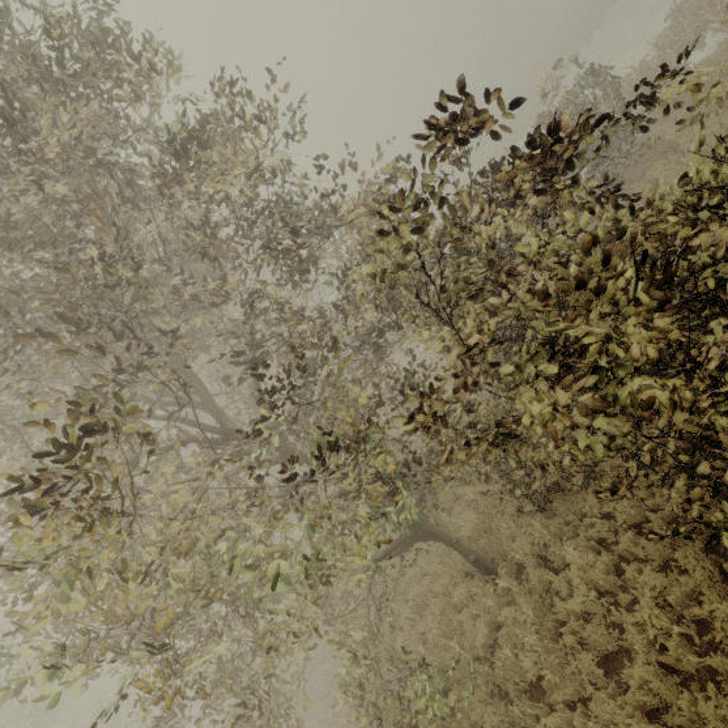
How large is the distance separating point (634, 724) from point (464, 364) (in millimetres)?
5227

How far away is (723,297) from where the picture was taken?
3548 millimetres

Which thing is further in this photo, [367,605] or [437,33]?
[437,33]

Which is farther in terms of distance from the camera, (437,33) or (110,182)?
(437,33)

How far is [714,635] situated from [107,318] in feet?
26.6

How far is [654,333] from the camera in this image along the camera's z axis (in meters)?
2.17

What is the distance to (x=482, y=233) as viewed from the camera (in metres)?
2.99

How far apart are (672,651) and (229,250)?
798 centimetres

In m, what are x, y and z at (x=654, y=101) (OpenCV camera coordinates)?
(2.28, -2.05, 3.42)

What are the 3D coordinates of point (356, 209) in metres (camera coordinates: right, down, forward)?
(-0.11, -2.18, 6.10)

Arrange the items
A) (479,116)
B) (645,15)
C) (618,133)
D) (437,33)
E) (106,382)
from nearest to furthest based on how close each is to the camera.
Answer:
(479,116), (106,382), (618,133), (645,15), (437,33)

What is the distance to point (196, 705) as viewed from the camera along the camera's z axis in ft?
78.2

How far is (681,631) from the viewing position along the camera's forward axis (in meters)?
5.49

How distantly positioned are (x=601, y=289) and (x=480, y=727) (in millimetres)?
7918

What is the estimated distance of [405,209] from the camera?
118 inches

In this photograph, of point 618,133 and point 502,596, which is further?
point 618,133

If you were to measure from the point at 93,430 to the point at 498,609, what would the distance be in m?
8.12

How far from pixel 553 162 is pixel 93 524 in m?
4.12

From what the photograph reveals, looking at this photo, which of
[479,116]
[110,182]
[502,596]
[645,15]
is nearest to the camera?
[479,116]

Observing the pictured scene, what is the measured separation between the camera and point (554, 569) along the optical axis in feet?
25.8
